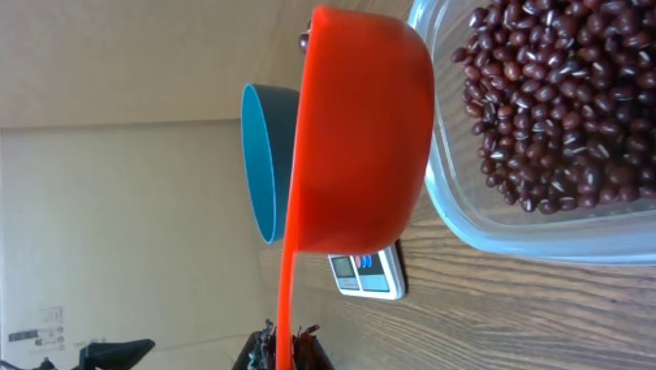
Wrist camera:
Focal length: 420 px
Given the surface at (294, 356) and the surface at (594, 266), return the one closer to the camera.
surface at (294, 356)
Along the viewing direction, how far away is the surface at (27, 194)? Give it in inches. Just the number.
39.2
Estimate the distance between the camera and the surface at (206, 245). Give it in inches. Just the number.
45.4
So which is further, the surface at (130, 98) or the surface at (189, 214)?
surface at (189, 214)
From this vantage point, how far off is the surface at (102, 41)? Give it in inches. Just the number.
28.2
Estimate, in the real 3D scene, the distance from the surface at (27, 194) to the surface at (294, 356). Give it in inches. Just the number.
46.5
How far is the surface at (130, 98) located from the surface at (206, 245)? Give it in inches. Just the number.
17.2
